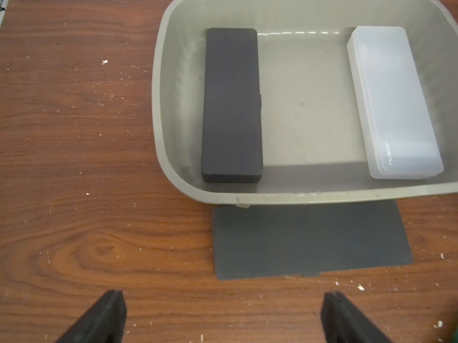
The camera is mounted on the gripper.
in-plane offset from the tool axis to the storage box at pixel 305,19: right by 11.6 cm, up by 9.0 cm
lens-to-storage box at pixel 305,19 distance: 33.7 cm
